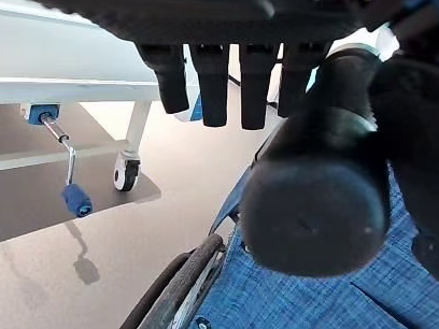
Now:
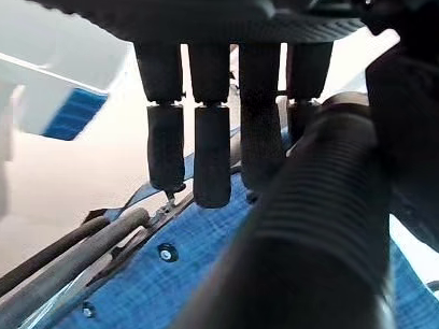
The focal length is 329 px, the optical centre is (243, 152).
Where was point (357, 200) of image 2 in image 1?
on the gripper
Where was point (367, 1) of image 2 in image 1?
on the gripper
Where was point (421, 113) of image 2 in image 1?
on the gripper
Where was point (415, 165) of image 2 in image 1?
on the gripper
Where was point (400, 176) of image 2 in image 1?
on the gripper
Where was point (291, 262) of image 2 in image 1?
on the gripper
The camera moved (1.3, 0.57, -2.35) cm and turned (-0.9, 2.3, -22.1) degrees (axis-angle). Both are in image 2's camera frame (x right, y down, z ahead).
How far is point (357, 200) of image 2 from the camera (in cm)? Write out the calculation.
Match in image 1: it moves with the camera, so can't triangulate
Depth by eye ~ 6.2 cm
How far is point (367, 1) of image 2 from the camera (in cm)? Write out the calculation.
Match in image 1: it moves with the camera, so can't triangulate
Depth by eye ~ 6.1 cm
